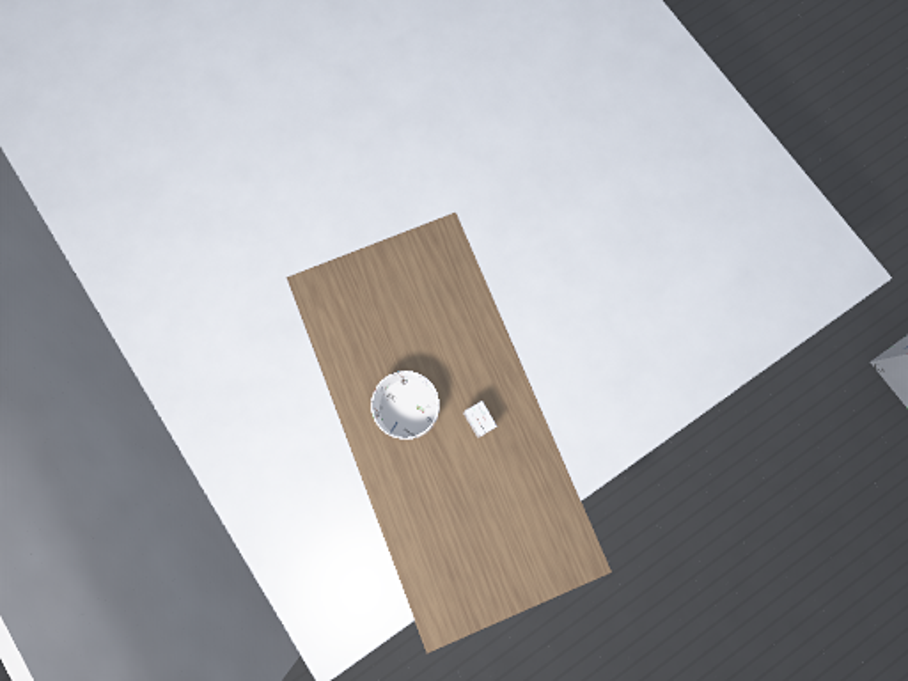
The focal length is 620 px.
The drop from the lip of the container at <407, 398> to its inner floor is 0.077 m.
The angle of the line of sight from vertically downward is 10°.
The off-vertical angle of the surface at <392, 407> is 90°.
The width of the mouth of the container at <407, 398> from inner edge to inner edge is 0.093 m.
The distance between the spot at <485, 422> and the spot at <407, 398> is 0.141 m.
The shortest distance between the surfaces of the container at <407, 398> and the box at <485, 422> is 0.037 m.
